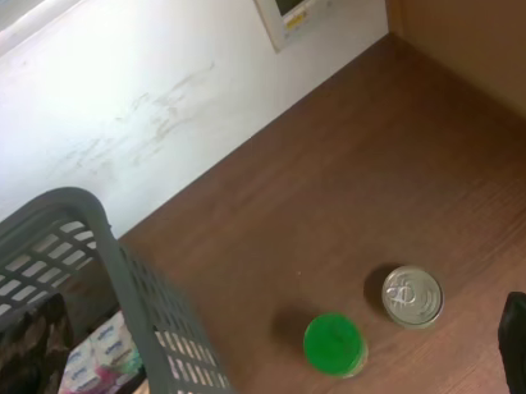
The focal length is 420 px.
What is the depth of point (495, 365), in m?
0.489
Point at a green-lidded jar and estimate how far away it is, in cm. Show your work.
Position in the image: (335, 348)
Endpoints: (311, 323), (359, 370)
Span in pixels = sqrt((359 - 311)^2 + (370 - 323)^2) = 67 px
True span ≈ 7.3 cm
Distance = focal length * true span / span in pixels = 420 * 7.3 / 67 = 45.8 cm
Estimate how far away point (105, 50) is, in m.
0.506
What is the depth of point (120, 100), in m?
0.562
